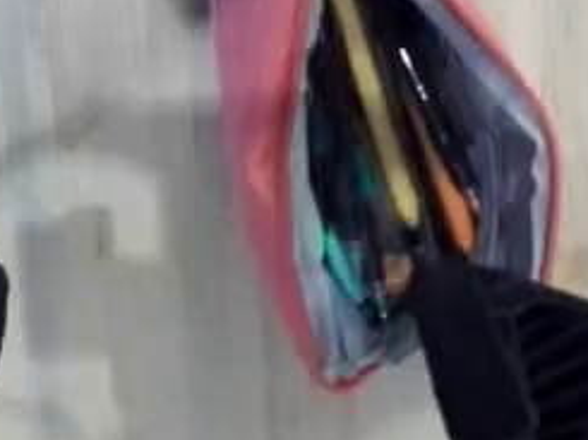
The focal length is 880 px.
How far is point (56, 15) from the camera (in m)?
0.400
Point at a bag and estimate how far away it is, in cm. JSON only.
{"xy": [378, 99], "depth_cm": 37.9}
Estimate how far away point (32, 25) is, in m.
0.400
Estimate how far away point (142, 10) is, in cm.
40.0
